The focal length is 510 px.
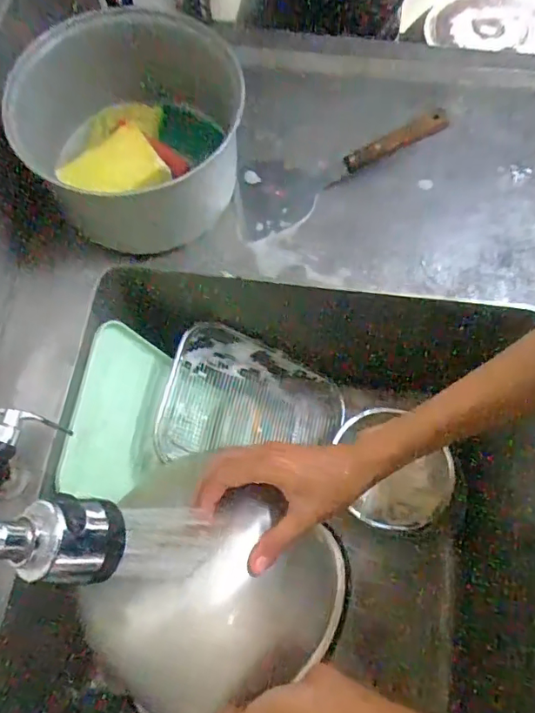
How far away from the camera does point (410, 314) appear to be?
2.020ft

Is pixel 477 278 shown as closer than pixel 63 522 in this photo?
No

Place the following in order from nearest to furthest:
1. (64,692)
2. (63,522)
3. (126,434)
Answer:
(63,522)
(64,692)
(126,434)

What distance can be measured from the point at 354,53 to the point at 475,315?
38.4 centimetres

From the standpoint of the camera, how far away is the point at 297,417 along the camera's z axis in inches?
32.67

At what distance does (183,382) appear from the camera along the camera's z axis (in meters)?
0.735

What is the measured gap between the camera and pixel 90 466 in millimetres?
626

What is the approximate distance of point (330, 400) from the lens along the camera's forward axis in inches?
33.37

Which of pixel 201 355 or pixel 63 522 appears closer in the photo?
pixel 63 522

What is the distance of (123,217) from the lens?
1.875ft

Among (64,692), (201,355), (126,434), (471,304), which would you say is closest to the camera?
(64,692)

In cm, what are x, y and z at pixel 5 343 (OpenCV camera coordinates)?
(-29.5, -1.5, 57.0)

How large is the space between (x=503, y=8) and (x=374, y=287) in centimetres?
67.6

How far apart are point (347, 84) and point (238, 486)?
568 millimetres

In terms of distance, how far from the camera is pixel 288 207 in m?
0.623

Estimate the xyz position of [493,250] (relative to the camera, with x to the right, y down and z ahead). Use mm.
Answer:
(258, -121, 600)

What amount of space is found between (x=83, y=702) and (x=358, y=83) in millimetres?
776

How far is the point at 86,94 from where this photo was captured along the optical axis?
1.943ft

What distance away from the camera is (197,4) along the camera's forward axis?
43.83 inches

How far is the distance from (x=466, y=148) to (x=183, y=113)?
0.343m

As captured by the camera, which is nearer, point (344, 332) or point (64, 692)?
point (64, 692)

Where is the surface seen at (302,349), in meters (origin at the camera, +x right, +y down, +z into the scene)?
(0.050, -0.010, 0.739)

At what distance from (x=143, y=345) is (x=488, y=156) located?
0.486 metres
